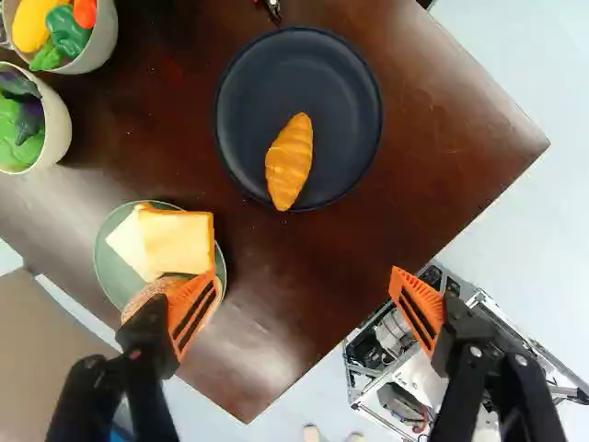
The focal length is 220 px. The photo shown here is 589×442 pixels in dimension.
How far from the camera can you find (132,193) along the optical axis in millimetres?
391

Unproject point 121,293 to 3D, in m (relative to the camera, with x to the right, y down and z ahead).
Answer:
(-0.357, 0.123, 0.424)

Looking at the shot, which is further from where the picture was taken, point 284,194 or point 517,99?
point 517,99

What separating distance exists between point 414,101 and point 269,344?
0.500m

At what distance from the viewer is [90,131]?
0.369 metres

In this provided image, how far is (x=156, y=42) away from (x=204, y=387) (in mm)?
657

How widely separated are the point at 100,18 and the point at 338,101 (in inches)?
13.31

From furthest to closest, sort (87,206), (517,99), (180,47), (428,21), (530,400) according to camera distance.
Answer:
(517,99) > (87,206) > (180,47) > (428,21) > (530,400)

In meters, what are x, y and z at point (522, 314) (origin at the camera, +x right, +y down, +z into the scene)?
(1.123, 0.431, 1.086)

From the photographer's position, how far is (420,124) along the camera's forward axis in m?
0.330

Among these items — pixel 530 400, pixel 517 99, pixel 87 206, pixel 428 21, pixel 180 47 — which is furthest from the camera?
pixel 517 99

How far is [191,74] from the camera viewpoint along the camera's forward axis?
338 millimetres

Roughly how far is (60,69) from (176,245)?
0.293m

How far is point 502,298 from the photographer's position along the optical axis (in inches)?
42.27

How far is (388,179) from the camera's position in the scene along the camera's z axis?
35.2 centimetres

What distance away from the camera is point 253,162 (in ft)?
1.169

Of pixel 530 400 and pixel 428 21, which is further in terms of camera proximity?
pixel 428 21

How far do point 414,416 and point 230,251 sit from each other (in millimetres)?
881

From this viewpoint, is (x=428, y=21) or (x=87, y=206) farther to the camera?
(x=87, y=206)

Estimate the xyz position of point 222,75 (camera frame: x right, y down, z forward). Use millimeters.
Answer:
(-120, -228, 321)

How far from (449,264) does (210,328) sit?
1.086m

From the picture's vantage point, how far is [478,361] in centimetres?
10.0

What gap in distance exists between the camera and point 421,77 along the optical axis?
1.035 feet
